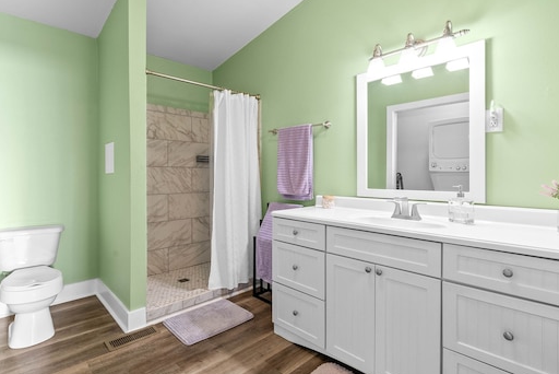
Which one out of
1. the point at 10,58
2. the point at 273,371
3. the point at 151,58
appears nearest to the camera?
the point at 273,371

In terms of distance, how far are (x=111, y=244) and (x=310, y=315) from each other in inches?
67.3

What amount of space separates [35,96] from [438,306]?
3161mm

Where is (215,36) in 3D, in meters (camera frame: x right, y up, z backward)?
(-0.64, 1.50, -2.78)

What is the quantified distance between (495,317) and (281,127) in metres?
2.03

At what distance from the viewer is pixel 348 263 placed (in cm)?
163

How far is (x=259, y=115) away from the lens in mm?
2878

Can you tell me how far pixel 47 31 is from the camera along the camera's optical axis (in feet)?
7.56

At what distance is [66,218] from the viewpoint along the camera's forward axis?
2472 mm

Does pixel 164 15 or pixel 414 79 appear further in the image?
pixel 164 15

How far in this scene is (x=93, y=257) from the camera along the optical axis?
104 inches

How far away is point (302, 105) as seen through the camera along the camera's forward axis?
2.52m

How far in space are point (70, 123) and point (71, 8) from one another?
93 centimetres

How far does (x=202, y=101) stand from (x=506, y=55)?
9.17 feet

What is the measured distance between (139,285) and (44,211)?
1.14m

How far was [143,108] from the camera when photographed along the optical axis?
79.7 inches

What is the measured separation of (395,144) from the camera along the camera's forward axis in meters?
2.04

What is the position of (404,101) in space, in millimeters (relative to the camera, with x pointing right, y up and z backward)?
(826, 578, -1979)

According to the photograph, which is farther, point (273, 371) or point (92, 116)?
point (92, 116)

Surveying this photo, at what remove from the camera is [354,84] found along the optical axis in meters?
2.17

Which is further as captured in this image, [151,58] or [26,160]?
[151,58]

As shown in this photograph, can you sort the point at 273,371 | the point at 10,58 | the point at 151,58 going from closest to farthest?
the point at 273,371
the point at 10,58
the point at 151,58

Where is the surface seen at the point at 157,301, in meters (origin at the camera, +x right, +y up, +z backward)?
(-1.01, -0.94, -2.36)
